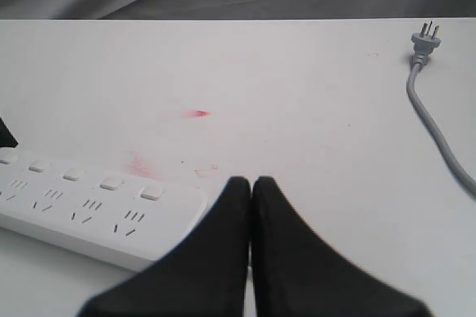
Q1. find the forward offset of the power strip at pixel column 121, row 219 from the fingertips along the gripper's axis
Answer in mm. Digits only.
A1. 166

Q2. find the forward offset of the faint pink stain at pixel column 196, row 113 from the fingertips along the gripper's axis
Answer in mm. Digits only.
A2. 350

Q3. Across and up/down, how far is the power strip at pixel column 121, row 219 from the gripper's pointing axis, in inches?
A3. left 3.8 / down 4.5

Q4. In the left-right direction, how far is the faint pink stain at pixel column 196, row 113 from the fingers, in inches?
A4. left 2.2

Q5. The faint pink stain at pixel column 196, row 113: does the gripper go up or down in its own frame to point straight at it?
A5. down

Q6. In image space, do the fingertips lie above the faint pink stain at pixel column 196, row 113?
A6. no

